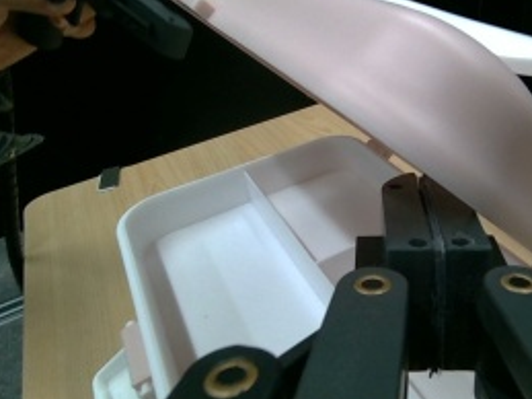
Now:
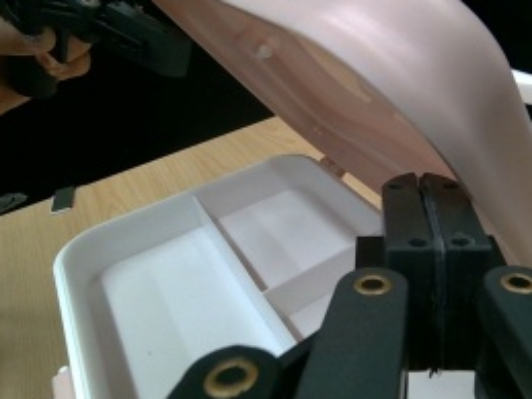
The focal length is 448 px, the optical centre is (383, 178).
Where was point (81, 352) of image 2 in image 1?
[147, 311]
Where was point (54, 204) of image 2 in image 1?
[101, 182]
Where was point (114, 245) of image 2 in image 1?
[169, 215]
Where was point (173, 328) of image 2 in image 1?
[227, 294]
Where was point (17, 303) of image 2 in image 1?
[69, 272]
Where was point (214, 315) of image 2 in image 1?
[266, 284]
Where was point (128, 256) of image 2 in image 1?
[182, 226]
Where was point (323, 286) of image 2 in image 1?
hidden
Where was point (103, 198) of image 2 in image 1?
[147, 178]
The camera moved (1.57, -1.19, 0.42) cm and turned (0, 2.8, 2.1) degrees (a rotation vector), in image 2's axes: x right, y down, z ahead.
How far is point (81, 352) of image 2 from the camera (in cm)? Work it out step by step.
Match in image 1: (147, 311)
Lens distortion: small
Without the rotation = (147, 311) rotated by (0, -2.8, -2.1) degrees = (124, 324)
Shift in x = 124 - 81 = 43 px
Pixels from centre = 124 - 383 = -259 px
Depth = (focal length * move right - pixels from centre * move ahead) / shift = (448 * 1.57 - (-259) * 0.42) / 43 = (703.36 - (-108.78)) / 43 = 812.14 / 43 = 18.9 cm
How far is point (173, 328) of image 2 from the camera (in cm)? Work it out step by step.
Match in image 1: (227, 294)
Lens distortion: small
Without the rotation = (227, 294) rotated by (0, -2.8, -2.1) degrees = (206, 302)
Shift in x = 206 - 173 = 33 px
Pixels from centre = 206 - 383 = -177 px
Depth = (focal length * move right - pixels from centre * move ahead) / shift = (448 * 1.57 - (-177) * 0.42) / 33 = (703.36 - (-74.34)) / 33 = 777.7 / 33 = 23.6 cm
